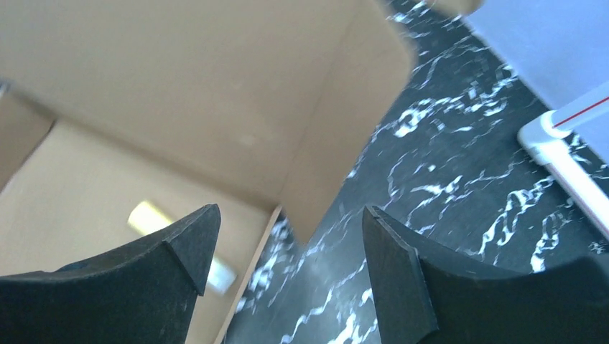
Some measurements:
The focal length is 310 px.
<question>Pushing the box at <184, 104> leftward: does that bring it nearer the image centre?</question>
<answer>No.</answer>
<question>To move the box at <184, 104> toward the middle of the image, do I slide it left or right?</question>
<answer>Right.</answer>
